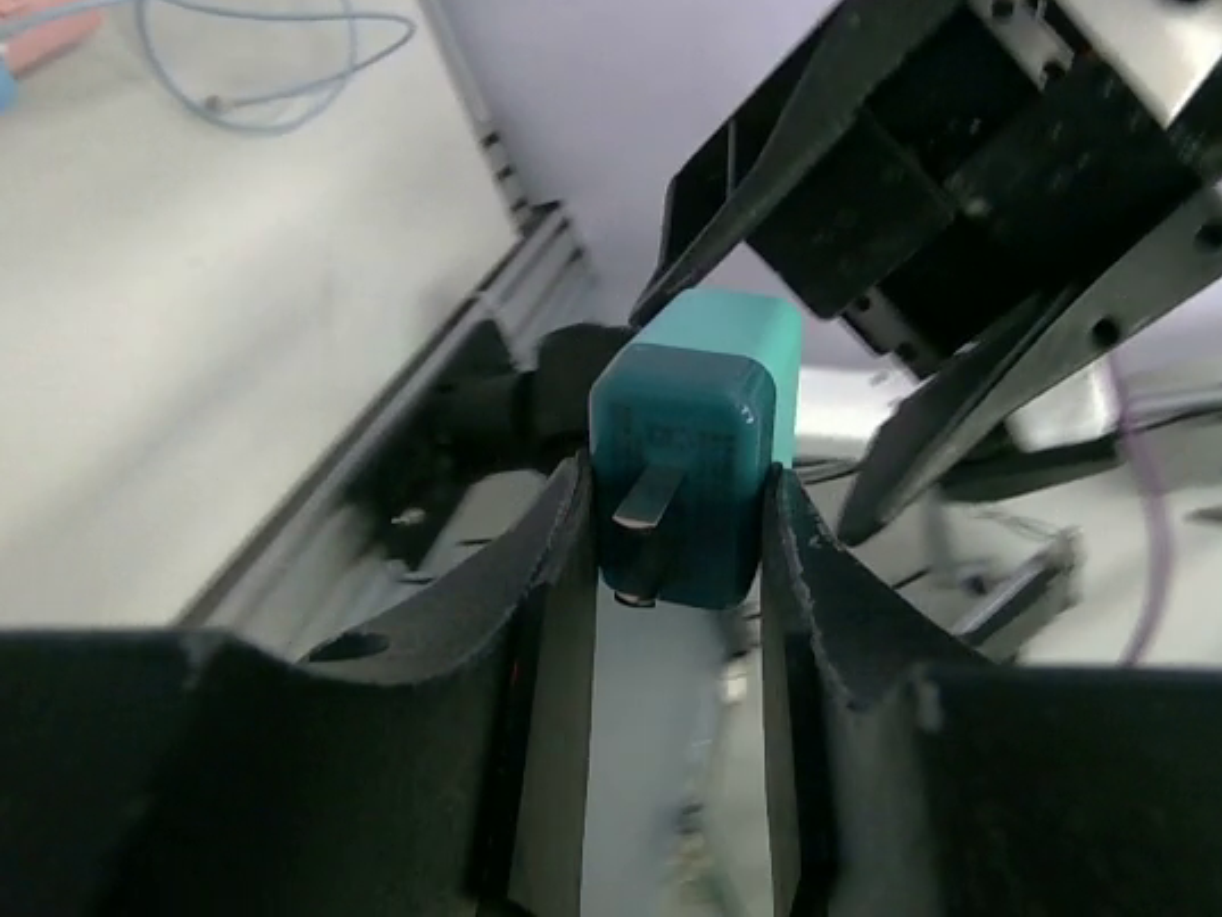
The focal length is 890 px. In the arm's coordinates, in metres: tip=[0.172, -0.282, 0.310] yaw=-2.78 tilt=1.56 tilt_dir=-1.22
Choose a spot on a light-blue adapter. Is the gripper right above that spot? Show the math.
Light-blue adapter: pixel (695, 403)
Spot straight below the gripper: left of the picture
Gap right in the picture ≈ -0.022 m (measured parallel to the ground, though from here the point appears right of the landing spot)
Gap up in the picture ≈ -0.002 m
Picture right, in the arm's axes = (cos(yaw), sin(yaw)) = (cos(-2.78), sin(-2.78)) = (-0.935, -0.354)
Picture up, in the arm's axes = (-sin(yaw), cos(yaw)) = (0.354, -0.935)
Move = gap right × picture right + gap up × picture up = -0.022 × (-0.935, -0.354) + (-0.002) × (0.354, -0.935) = (0.020, 0.010) m
New position = tip + move = (0.172, -0.282) + (0.020, 0.010) = (0.192, -0.272) m
Distance to move = √(0.020² + 0.010²) = 0.022 m
Lined up (within 0.02 m)? 0.022 ≥ 0.02, so no
